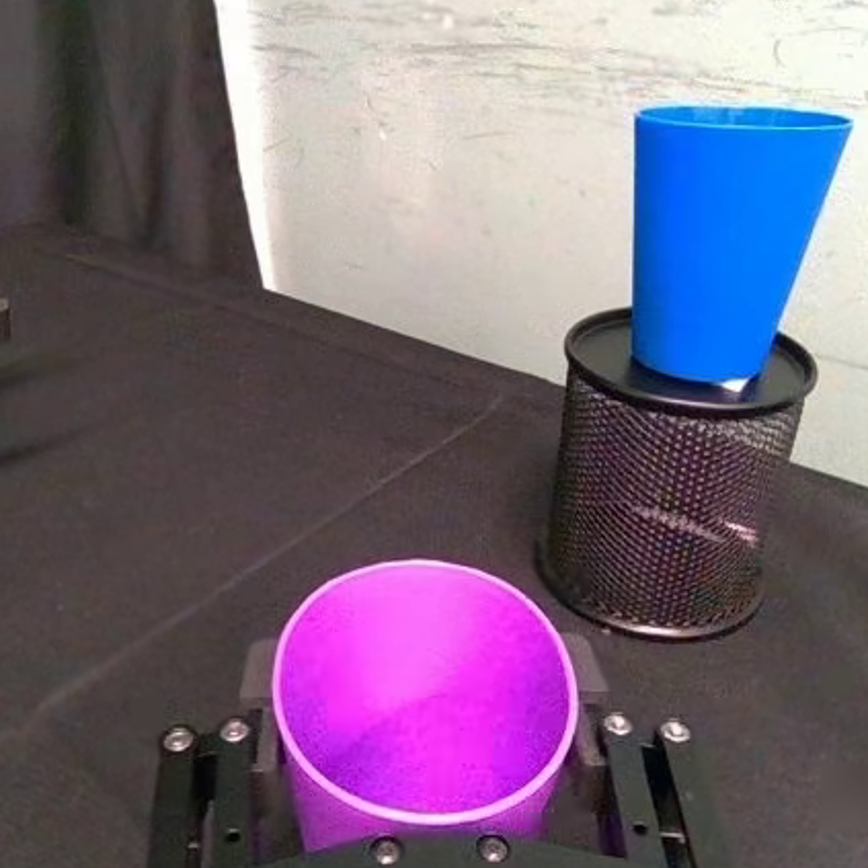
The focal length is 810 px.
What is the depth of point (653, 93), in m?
0.65
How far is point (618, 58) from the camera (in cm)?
65.7
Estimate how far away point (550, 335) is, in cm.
80.1
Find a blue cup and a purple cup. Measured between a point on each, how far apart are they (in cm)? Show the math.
Blue cup: pixel (733, 181), depth ≈ 23.1 cm
Purple cup: pixel (427, 700), depth ≈ 16.8 cm
Difference in the image plane ≈ 15.7 cm
Depth difference = 23.1 − 16.8 = 6.3 cm
Total distance = √(difference in the image plane² + depth difference²) = √(15.7² + 6.3²) = 16.9 cm
